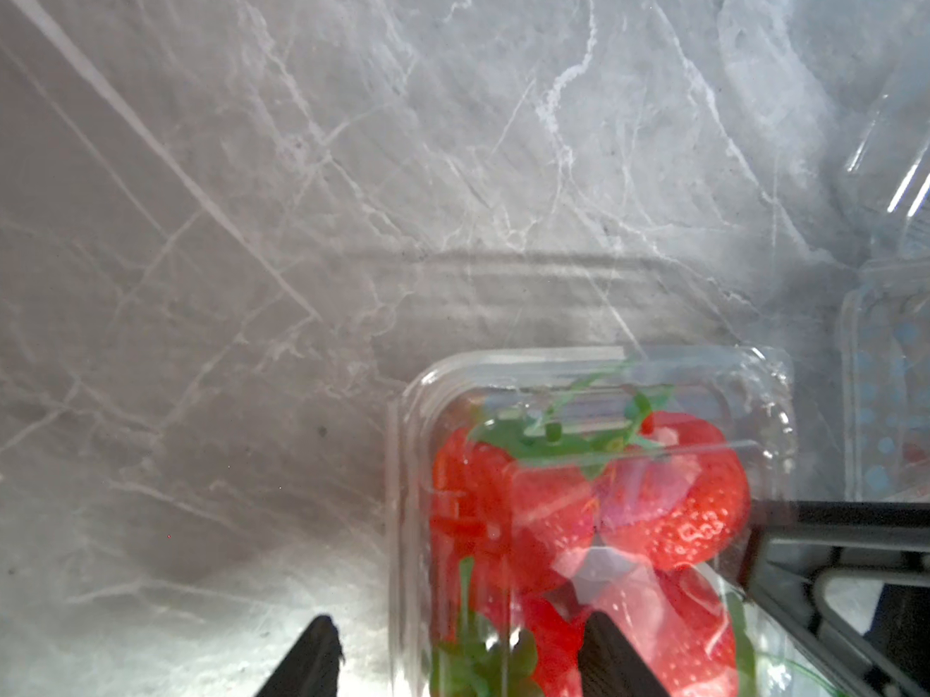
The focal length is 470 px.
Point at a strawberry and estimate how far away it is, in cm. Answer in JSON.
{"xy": [676, 497], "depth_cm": 10.7}
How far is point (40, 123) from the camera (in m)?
0.10
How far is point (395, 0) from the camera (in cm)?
11.8
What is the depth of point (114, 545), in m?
0.10
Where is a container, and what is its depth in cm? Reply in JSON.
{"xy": [572, 465], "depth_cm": 10.1}
